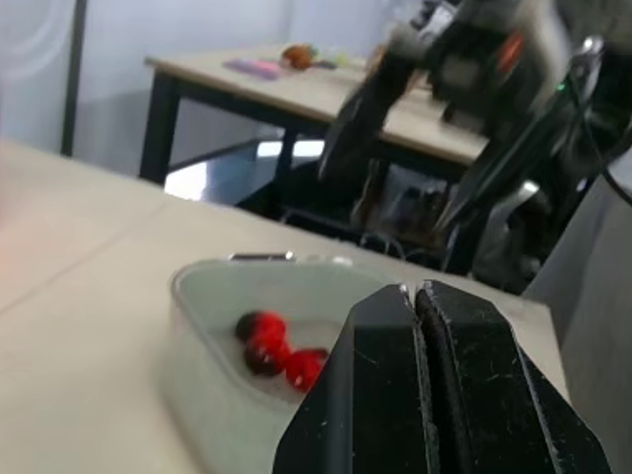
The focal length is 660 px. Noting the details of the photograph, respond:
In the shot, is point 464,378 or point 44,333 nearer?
point 464,378

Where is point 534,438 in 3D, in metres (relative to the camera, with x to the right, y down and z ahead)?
(0.021, 0.019, 0.061)

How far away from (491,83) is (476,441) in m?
0.236

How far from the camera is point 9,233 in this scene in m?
0.545

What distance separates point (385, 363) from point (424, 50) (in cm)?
24.1

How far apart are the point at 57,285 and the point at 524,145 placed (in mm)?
353

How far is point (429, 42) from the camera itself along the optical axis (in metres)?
0.286

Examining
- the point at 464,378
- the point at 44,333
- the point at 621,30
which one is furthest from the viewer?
the point at 44,333

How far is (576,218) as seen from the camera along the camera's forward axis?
100.5 centimetres

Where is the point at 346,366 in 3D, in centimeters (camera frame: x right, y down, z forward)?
(0.3, 1.4, 6.9)

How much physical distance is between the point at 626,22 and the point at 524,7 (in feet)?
0.230

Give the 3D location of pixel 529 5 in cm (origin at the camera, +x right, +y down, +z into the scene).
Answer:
(9.2, -9.9, 27.7)

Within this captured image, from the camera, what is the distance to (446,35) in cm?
27.7

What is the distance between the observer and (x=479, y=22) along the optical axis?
0.899ft

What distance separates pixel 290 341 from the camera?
0.424 meters

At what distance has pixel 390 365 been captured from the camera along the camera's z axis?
0.068 m

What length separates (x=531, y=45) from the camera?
0.892ft

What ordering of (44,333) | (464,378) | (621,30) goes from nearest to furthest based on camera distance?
(464,378) < (621,30) < (44,333)

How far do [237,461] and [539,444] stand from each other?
26.7cm

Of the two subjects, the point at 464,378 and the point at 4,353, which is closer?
the point at 464,378

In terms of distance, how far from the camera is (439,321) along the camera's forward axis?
0.076 meters
